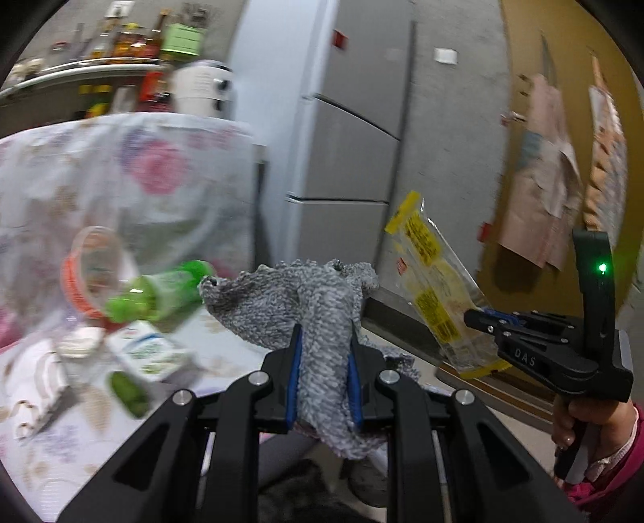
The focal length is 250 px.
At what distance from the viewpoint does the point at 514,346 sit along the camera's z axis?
0.404 feet

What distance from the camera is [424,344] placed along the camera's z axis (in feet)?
3.495

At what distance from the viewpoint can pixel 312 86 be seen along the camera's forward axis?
0.484 m

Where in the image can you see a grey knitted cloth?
(298, 298)

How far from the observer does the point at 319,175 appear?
60.4 cm

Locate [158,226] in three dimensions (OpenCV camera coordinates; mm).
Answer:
(-297, -81, 376)

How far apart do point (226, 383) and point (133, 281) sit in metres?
0.186

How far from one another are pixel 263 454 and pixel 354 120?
76.1 centimetres

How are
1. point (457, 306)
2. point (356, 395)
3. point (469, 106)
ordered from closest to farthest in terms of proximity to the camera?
point (356, 395)
point (457, 306)
point (469, 106)

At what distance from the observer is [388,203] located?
105.0cm

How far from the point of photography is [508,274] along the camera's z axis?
721 millimetres

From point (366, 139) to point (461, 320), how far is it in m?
0.661

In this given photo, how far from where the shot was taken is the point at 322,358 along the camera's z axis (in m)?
0.090

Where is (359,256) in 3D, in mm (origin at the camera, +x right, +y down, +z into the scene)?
(144, -55, 937)

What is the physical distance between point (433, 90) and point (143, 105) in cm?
106.6

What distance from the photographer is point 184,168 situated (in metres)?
0.391

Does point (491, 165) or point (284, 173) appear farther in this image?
point (491, 165)

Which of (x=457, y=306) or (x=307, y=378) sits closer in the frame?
(x=307, y=378)
